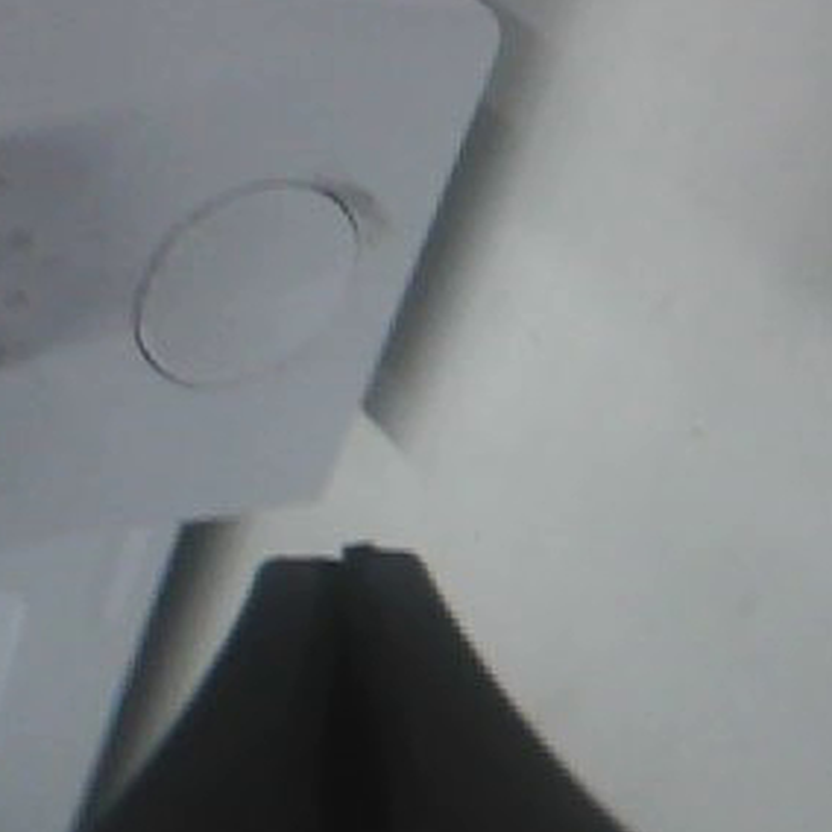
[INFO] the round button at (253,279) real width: 3.5 centimeters
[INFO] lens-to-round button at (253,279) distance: 20.7 centimeters
